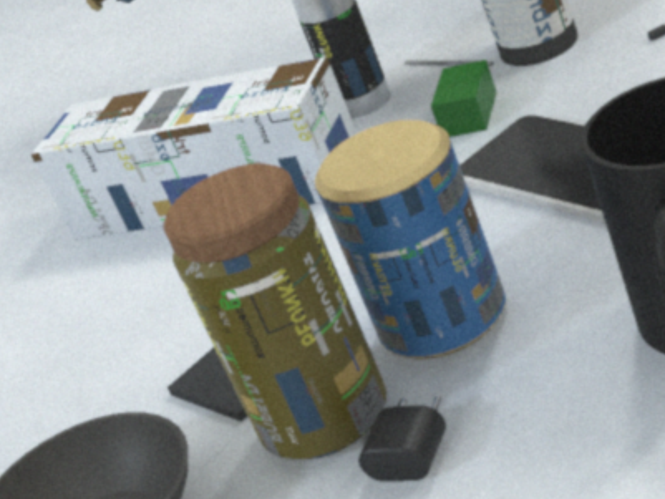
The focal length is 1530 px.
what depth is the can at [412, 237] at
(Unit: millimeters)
771 mm

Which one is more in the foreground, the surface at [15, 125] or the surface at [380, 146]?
the surface at [380, 146]

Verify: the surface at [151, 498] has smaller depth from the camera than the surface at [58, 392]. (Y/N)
Y

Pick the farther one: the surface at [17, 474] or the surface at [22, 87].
the surface at [22, 87]

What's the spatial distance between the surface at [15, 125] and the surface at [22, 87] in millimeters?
81 mm

